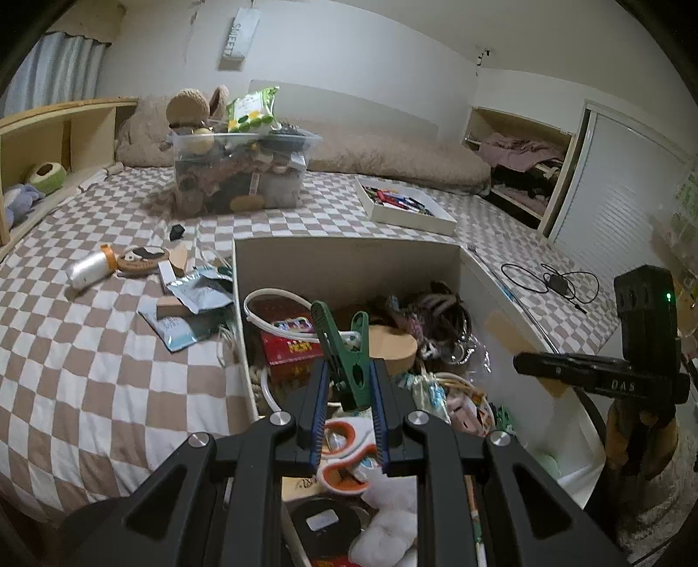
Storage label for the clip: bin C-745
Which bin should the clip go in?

bin C-745

I'm checking: the open white box at (345, 257) further than 50 cm from the camera?

nope

Between the spot at pixel (157, 406) and the green clothes peg at (345, 349), what's the distance? Use a full sentence.

The real-world distance between the spot at pixel (157, 406) and the green clothes peg at (345, 349) is approximately 19.1 cm.

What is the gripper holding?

a green clip

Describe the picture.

A black gripper holds a green clip above an open white box of assorted items on a checkered bed, with a full clear bin, a tray of pens and shelves behind, and another black device held at the right.

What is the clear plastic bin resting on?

a checkered bedspread

Measure the straight-line distance from the open white box at (345, 257) to the spot at pixel (453, 401). Use a full sentence.

The estimated distance from the spot at pixel (453, 401) to the open white box at (345, 257) is 17.7 cm.

